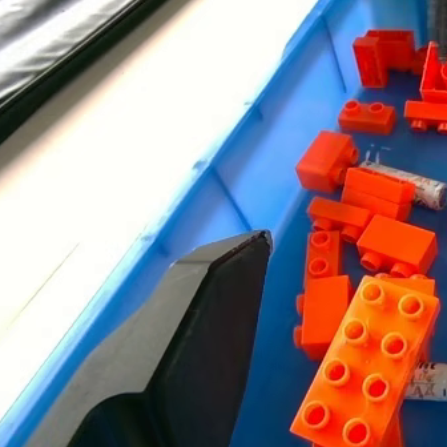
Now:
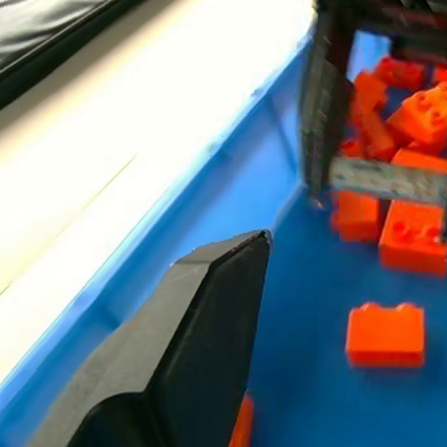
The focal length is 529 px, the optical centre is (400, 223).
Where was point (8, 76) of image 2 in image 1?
out of view
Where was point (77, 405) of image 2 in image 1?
on the gripper
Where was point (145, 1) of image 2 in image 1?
[94, 59]
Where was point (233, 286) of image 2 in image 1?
on the gripper
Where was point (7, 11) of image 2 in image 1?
out of view
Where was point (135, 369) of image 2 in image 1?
on the gripper
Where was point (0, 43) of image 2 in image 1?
out of view
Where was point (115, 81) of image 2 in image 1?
[55, 148]
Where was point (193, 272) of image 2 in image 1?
on the gripper
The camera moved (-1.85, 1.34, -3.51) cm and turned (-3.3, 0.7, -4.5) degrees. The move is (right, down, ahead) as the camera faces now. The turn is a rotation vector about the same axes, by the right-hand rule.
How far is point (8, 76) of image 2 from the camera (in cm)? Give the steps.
Same point in image 1: out of view, so can't triangulate
Estimated depth ~ 32.1 cm
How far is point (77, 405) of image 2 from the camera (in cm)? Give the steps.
Same point in image 1: it moves with the camera, so can't triangulate
Estimated depth ~ 5.7 cm
